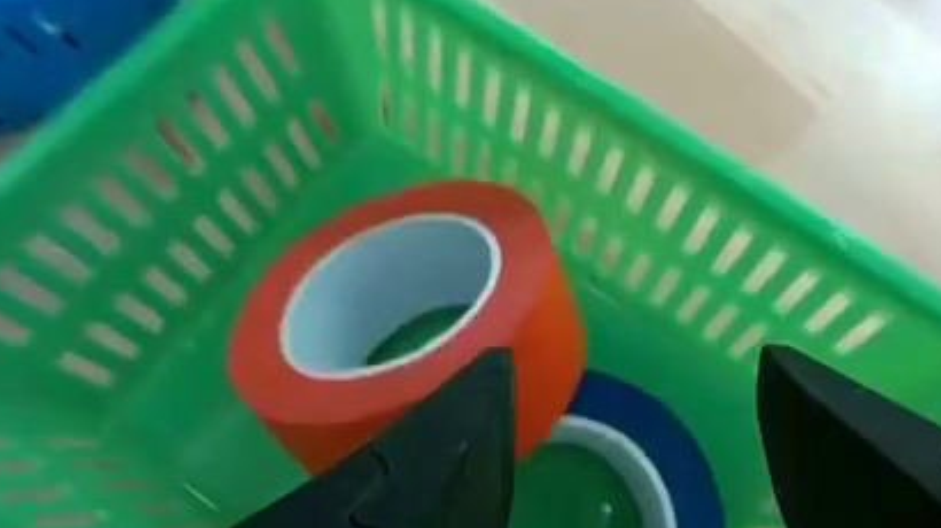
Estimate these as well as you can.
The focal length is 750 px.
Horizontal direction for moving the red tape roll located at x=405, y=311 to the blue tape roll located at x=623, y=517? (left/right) right
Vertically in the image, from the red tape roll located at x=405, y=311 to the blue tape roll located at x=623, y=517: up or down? down
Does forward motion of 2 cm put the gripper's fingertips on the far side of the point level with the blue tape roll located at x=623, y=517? nope
